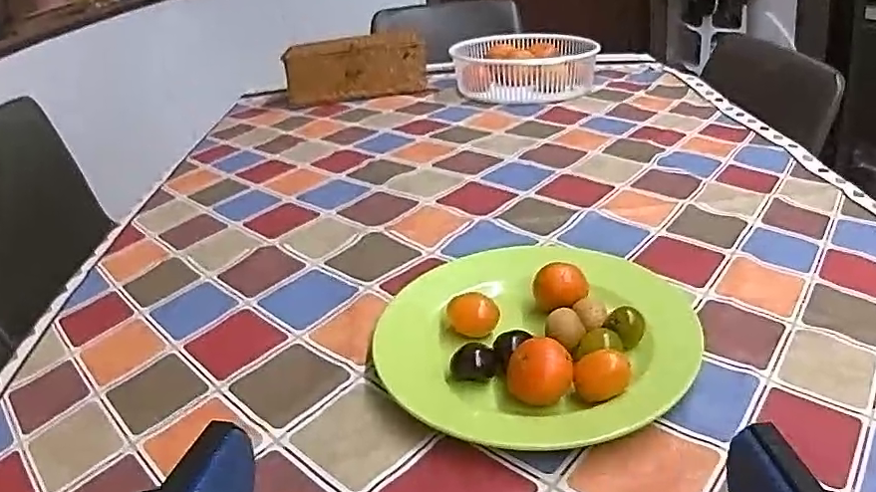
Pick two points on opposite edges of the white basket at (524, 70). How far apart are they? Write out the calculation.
Real size ≈ 23.3 cm
Edge pixels: (454, 70), (595, 66)
Size in the image = √((595 - 454)² + (70 - 66)²) = 141 px
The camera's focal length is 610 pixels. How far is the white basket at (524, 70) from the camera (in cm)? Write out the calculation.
Depth = focal length · real size / size in the image = 610 · 23.3 / 141 = 100.8 cm
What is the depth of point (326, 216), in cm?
62.9
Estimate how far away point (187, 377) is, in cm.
40.2
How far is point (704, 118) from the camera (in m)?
0.870
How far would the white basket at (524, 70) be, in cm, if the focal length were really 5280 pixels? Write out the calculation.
Depth = focal length · real size / size in the image = 5280 · 23.3 / 141 = 872.5 cm
